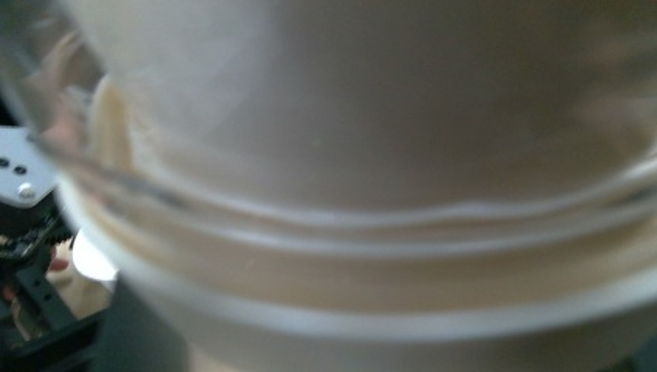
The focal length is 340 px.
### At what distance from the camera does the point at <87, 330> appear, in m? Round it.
0.17m

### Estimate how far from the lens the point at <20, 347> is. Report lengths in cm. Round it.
16cm

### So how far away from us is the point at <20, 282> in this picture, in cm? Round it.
18cm

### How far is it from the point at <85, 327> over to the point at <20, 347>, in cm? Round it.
3cm

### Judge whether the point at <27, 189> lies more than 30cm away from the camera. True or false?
false

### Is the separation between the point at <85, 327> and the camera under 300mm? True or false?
true

